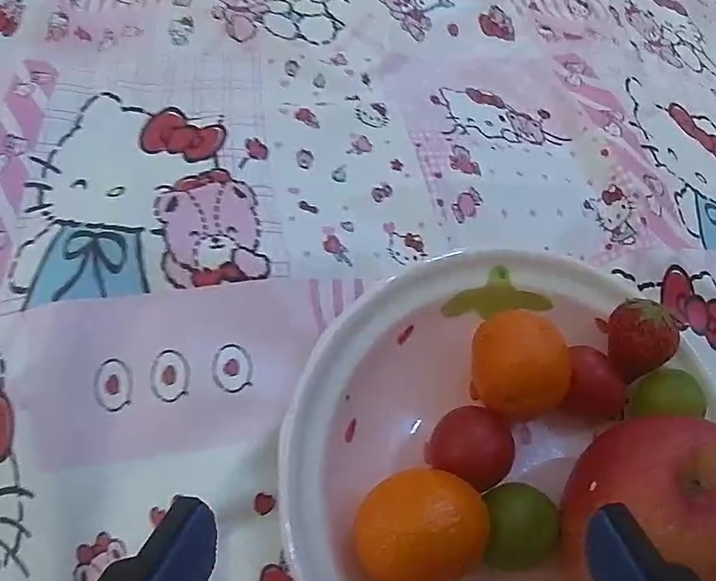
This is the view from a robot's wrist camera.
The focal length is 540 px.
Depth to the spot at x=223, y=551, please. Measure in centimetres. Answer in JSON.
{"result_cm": 17}
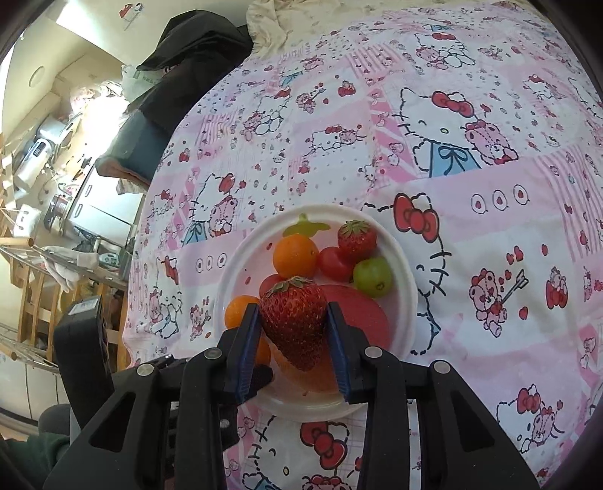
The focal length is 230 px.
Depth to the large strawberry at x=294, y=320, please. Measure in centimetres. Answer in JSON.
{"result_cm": 10}
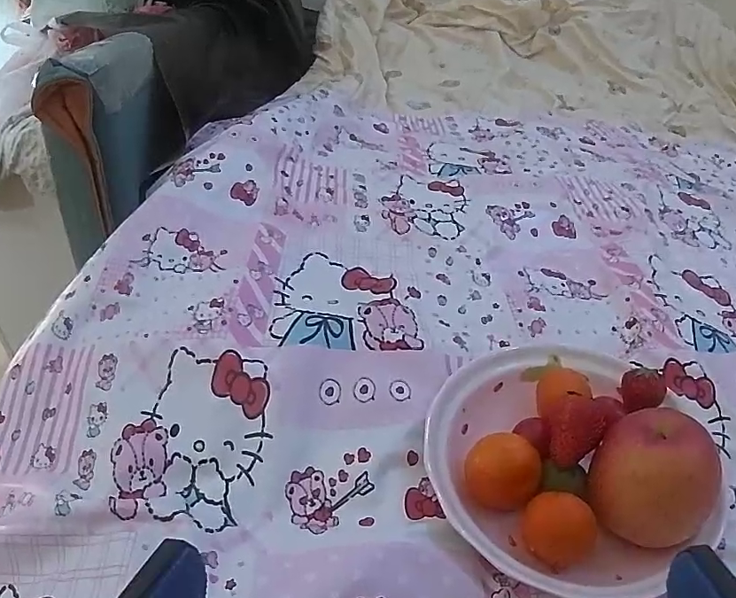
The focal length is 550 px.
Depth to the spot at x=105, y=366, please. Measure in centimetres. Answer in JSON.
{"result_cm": 34}
